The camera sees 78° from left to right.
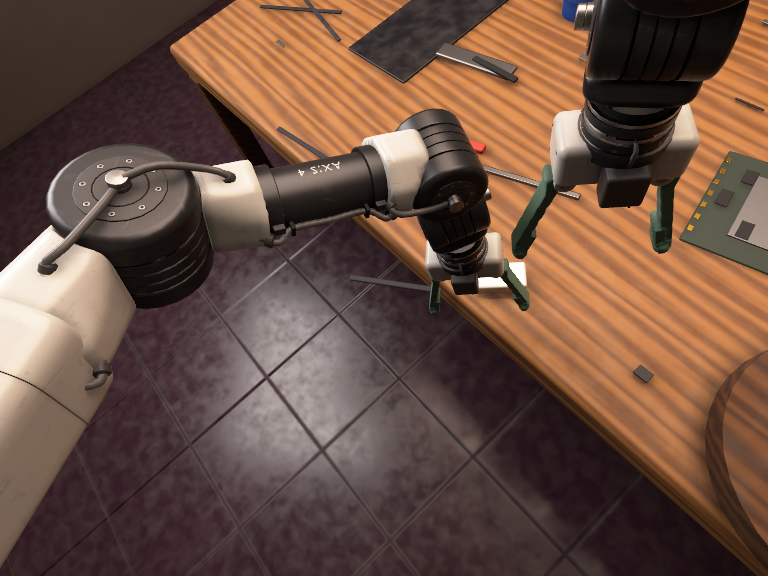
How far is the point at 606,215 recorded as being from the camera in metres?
0.873

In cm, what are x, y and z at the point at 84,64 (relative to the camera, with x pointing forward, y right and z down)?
(268.8, -169.2, -126.2)

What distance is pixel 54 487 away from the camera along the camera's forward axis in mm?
1680

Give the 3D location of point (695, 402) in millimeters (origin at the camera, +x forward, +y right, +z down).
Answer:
(704, 460, 169)

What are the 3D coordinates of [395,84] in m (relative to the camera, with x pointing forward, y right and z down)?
(1.147, 0.028, -0.491)

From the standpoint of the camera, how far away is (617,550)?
1.266 metres

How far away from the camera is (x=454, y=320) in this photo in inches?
65.26

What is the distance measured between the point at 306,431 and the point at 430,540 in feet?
1.681

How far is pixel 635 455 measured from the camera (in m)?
0.700

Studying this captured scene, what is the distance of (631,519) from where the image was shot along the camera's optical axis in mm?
1291

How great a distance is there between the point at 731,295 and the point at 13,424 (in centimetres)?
91.3

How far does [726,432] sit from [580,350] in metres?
0.216

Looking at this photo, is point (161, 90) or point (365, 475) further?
point (161, 90)

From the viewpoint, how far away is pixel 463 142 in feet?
1.464

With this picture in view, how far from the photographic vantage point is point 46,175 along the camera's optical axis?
2494mm

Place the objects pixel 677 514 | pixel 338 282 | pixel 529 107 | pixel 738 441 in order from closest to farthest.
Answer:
pixel 738 441
pixel 529 107
pixel 677 514
pixel 338 282

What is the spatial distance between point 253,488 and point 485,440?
758 mm

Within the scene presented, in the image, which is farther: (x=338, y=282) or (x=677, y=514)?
(x=338, y=282)

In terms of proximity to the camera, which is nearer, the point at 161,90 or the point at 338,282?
the point at 338,282

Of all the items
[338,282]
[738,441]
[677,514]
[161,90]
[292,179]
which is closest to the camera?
[292,179]

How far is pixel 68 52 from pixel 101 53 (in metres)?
0.164

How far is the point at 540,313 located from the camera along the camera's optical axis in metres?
0.814

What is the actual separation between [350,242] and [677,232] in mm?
1252
